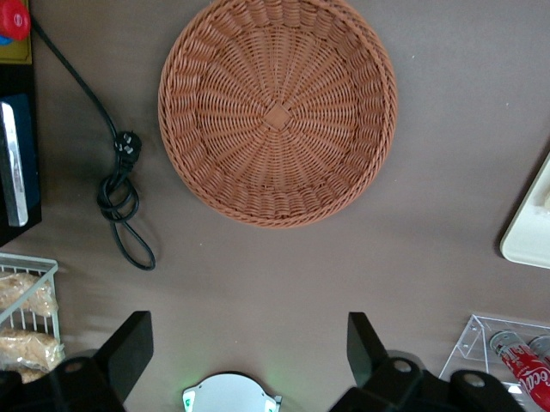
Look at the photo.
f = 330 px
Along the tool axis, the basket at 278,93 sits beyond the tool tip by 30 cm.
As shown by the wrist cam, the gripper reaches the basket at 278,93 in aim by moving up.
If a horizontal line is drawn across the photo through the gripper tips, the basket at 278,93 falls above it.
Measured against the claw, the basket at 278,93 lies right.
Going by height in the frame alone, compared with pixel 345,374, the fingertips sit higher.
